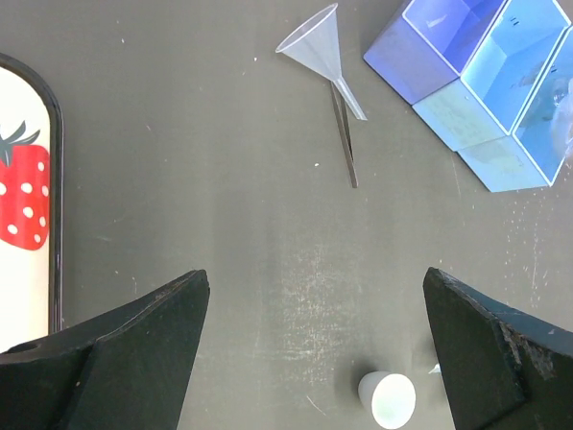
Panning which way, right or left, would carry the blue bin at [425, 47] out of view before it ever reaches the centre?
left
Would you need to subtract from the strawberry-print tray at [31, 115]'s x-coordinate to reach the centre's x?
no
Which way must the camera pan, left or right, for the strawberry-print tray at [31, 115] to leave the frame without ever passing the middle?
right
